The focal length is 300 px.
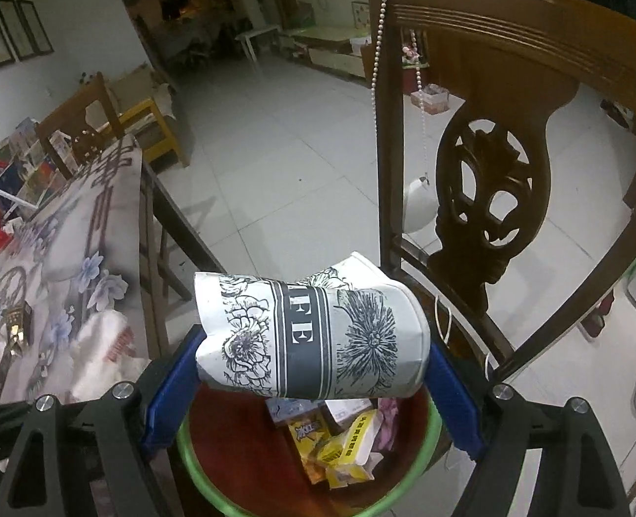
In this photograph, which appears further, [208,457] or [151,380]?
[208,457]

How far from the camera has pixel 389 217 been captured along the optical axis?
1.743 feet

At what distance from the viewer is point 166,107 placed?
6.756 feet

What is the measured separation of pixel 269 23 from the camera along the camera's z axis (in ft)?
11.734

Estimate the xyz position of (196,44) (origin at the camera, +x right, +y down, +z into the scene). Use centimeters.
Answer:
(-208.3, -369.6, 396.5)

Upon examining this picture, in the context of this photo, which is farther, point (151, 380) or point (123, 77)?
point (123, 77)

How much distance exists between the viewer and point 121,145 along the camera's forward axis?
0.572m

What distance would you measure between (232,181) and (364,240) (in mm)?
937

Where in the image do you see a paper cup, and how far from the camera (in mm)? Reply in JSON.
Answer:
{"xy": [307, 338], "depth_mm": 98}

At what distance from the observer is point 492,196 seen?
31.5 cm

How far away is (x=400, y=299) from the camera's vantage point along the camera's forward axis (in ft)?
0.358

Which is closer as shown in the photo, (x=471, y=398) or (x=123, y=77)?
(x=471, y=398)

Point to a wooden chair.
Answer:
[499,196]

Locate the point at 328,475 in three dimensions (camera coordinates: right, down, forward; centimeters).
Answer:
(1.6, 29.9, 34.0)

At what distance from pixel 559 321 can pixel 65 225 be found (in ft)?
2.568

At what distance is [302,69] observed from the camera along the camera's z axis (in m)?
2.792

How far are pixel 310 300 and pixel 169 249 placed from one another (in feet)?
5.150

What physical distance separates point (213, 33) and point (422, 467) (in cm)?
582.5

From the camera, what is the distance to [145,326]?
0.912 feet
